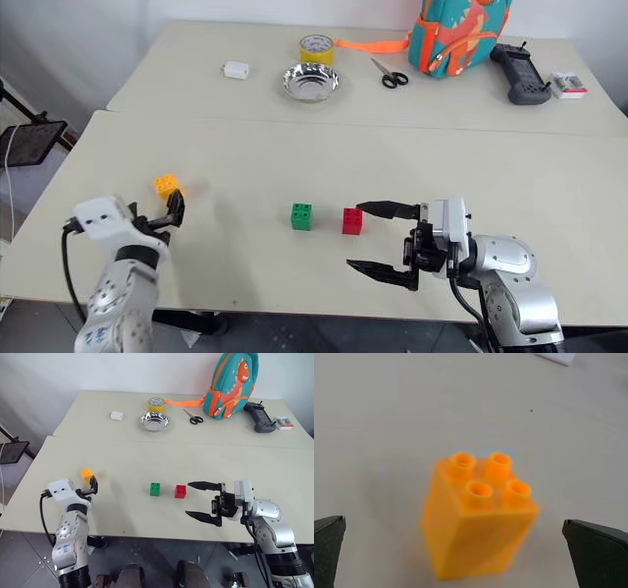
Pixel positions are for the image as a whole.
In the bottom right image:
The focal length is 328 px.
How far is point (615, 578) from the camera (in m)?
0.08
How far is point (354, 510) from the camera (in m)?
0.14
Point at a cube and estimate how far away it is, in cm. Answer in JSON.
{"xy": [480, 515], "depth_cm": 11.0}
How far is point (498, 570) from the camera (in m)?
0.13
